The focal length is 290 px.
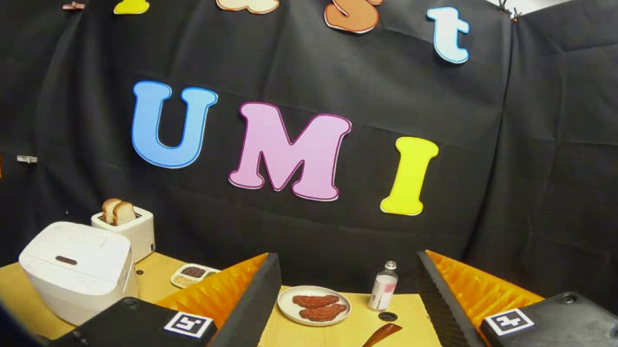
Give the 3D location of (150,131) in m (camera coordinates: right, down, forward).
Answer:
(-0.544, -0.136, 0.823)

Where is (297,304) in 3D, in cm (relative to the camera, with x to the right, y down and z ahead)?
(-4.6, 42.2, 70.7)

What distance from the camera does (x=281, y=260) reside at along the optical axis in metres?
0.92

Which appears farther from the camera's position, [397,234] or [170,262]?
[397,234]

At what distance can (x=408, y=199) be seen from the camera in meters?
0.91

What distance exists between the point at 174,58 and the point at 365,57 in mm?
676

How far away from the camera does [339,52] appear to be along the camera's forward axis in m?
0.85

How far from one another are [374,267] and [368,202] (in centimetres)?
28.1

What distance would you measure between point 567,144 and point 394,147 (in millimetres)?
612

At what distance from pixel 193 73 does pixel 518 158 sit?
3.941 feet

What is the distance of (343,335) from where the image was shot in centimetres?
58.5

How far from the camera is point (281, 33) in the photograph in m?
0.82

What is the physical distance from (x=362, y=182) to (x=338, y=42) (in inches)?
21.64

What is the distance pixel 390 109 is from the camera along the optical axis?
87.3cm

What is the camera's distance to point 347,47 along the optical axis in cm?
85.8

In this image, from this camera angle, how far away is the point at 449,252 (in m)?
0.94

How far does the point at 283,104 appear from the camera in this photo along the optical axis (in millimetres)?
852

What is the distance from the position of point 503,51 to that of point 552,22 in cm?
30.2

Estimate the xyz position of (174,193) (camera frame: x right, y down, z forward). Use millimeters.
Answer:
(-462, 91, 869)
